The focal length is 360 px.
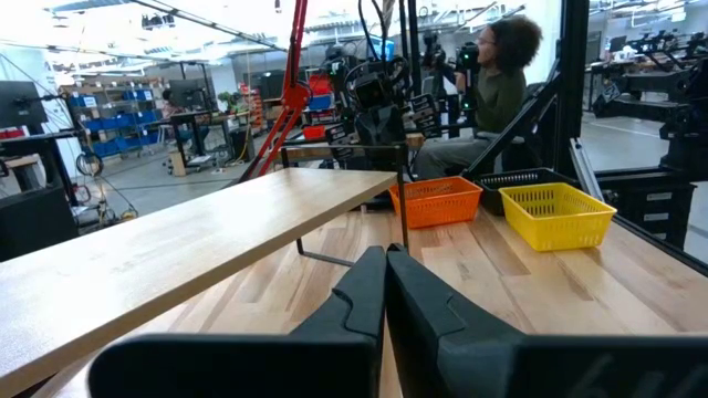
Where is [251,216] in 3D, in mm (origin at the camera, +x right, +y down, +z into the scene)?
(-102, 14, 348)

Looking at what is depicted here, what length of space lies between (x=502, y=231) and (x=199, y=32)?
4.48 meters

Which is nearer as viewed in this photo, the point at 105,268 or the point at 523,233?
the point at 105,268

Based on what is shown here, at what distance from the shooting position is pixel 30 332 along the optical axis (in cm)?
19.6

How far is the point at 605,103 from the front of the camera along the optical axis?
3.013 feet

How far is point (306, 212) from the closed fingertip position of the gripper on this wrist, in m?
0.24

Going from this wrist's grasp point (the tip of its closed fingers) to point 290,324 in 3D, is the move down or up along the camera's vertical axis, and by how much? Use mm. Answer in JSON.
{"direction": "down", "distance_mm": 125}

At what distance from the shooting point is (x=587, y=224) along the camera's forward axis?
1.586ft

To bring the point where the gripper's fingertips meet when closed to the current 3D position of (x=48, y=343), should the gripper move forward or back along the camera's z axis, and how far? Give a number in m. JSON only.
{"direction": "forward", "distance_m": 0.074}

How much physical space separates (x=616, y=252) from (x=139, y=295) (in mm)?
554

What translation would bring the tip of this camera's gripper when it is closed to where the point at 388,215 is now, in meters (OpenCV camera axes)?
(0.056, 0.008, 0.616)

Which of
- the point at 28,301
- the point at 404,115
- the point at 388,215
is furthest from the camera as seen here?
the point at 388,215

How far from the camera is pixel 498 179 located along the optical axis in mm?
731

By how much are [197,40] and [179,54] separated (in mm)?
272

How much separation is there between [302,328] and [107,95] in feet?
16.47

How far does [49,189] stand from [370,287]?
11.967 ft

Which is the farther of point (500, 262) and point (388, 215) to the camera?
point (388, 215)

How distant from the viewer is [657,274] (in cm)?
42.4

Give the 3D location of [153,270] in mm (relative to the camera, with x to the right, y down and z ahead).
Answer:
(-146, 49, 256)

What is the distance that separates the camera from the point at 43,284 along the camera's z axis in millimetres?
250

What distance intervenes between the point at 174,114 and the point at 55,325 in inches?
184.10

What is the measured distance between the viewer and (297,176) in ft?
1.61

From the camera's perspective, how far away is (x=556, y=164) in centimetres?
71.0

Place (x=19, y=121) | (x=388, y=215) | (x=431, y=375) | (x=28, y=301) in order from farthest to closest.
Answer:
(x=19, y=121) → (x=388, y=215) → (x=28, y=301) → (x=431, y=375)

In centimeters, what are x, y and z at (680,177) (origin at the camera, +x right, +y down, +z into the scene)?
(64.0, -4.8, 69.8)

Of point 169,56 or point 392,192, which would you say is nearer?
point 392,192

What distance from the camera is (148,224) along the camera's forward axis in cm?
35.5
